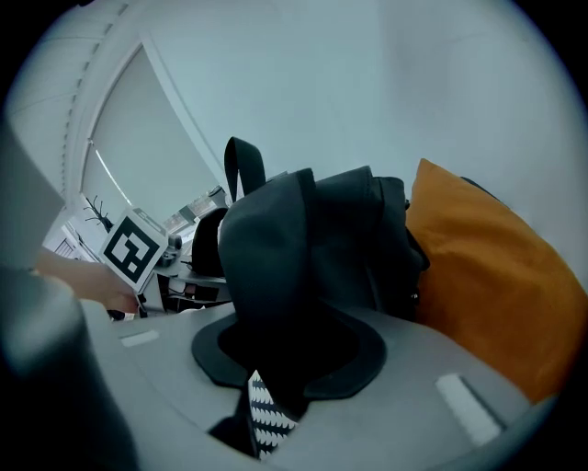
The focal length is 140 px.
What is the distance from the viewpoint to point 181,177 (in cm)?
122.3

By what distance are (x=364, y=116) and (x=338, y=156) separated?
16.05 inches

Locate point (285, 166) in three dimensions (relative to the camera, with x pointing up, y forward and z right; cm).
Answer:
(51.4, 103.3, -6.2)

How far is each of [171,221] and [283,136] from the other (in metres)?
2.06

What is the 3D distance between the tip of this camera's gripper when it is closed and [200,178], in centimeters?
160.7

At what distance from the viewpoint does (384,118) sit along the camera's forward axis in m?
0.49

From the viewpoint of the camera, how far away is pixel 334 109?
72.1 cm

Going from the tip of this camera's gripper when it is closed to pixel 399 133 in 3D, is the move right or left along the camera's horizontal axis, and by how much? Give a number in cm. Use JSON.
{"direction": "right", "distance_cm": 49.4}

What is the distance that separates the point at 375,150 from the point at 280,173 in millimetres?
691

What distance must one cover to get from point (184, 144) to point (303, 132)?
44.57 inches

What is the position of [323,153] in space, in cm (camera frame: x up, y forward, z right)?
(58.8, 95.3, 23.0)

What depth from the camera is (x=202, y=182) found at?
4.201 feet

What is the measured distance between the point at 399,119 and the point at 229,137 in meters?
1.09

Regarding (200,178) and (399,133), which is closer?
(399,133)

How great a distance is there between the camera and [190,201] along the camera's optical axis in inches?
56.61

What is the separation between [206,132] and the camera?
847 millimetres

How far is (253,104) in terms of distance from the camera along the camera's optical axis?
0.74 m

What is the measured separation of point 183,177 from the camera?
1.22 meters

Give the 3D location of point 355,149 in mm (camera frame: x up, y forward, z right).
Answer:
(526, 775, 397)

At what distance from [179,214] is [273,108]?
183.6 cm

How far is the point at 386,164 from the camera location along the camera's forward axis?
0.64 m
